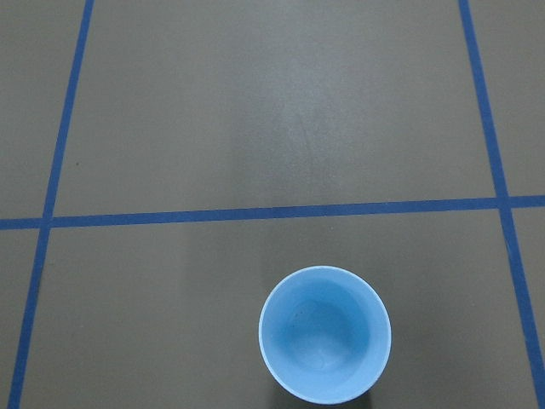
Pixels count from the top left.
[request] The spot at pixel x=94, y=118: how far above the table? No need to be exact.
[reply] 0 mm.
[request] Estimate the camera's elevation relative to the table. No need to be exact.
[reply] 327 mm.
